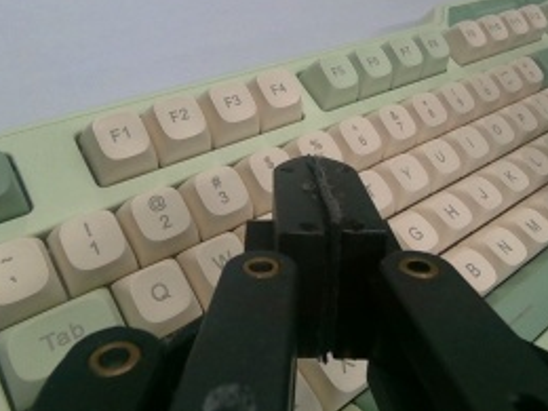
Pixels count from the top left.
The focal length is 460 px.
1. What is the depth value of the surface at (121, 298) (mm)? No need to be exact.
113
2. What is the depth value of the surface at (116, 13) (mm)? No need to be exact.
213
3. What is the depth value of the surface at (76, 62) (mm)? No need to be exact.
190
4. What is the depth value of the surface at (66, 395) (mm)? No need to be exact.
53
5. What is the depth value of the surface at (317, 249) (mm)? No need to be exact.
78
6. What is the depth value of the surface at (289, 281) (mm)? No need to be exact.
71
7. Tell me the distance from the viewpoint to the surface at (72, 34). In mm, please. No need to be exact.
198
